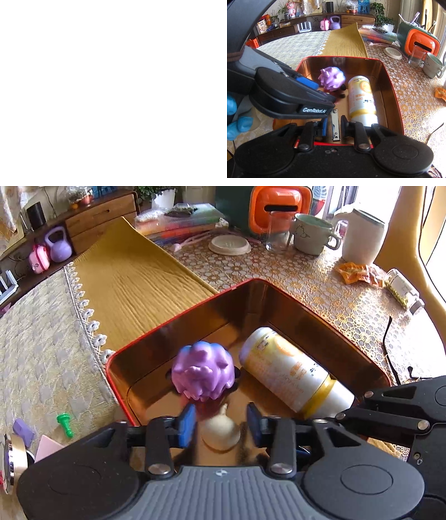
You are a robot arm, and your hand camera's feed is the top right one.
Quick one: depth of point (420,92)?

22 cm

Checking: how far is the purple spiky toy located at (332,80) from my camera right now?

19 cm

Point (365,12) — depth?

125 cm

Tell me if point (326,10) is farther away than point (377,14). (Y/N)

Y

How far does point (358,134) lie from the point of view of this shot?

7 cm

